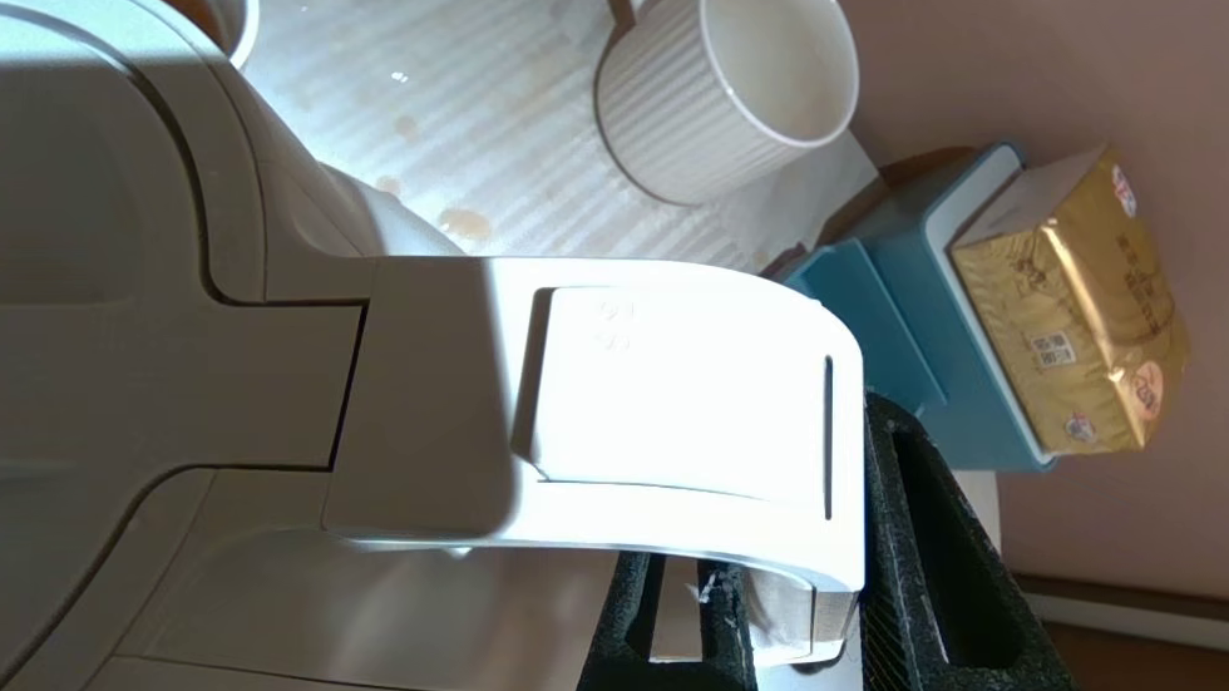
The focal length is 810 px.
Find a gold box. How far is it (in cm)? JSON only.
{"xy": [1056, 256], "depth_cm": 39.1}
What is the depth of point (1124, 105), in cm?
43.8
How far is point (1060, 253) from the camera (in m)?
0.390
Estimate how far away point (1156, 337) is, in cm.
42.8
